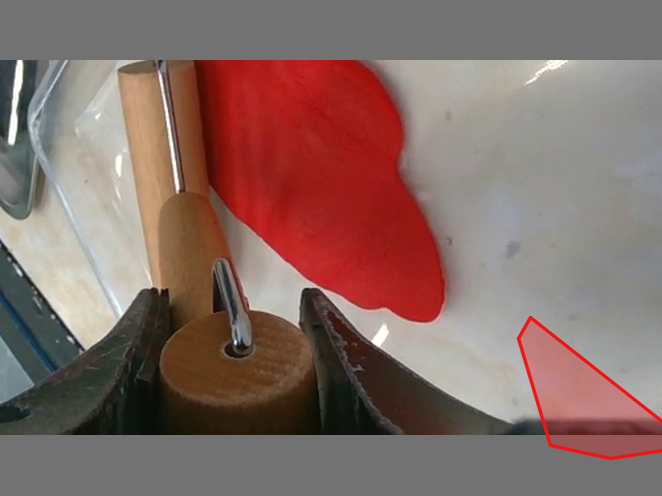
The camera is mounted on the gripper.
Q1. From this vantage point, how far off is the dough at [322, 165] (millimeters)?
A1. 204

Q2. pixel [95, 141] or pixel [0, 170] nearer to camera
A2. pixel [95, 141]

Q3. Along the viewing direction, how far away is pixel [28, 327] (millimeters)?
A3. 463

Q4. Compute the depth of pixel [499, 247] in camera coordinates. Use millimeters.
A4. 182

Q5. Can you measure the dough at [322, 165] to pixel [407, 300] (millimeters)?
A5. 56

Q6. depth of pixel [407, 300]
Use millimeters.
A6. 205

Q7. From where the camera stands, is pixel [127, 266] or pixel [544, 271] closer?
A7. pixel [544, 271]

